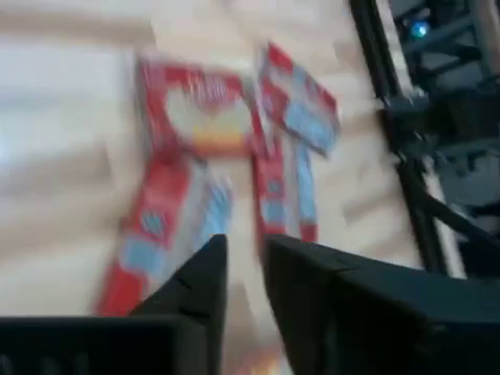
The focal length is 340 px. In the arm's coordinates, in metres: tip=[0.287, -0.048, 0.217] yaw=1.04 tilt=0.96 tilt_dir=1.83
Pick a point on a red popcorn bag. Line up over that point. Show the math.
Red popcorn bag: pixel (196, 98)
Spot straight below the gripper: (26, 269)
Error right in the picture: about 0.144 m
Error up in the picture: about 0.195 m
Picture right, in the arm's axes = (cos(yaw), sin(yaw)) = (cos(1.04), sin(1.04)) = (0.506, 0.862)
Picture up, in the arm's axes = (-sin(yaw), cos(yaw)) = (-0.862, 0.506)
Move = error right * picture right + error up * picture up = 0.144 * (0.506, 0.862) + 0.195 * (-0.862, 0.506) = (-0.095, 0.223) m
New position = tip + move = (0.287, -0.048) + (-0.095, 0.223) = (0.192, 0.175) m
Length of the move = sqrt((-0.095)^2 + 0.223^2) = 0.242 m
Lined up before the move (within 0.02 m)? 0.242 >= 0.02, so no
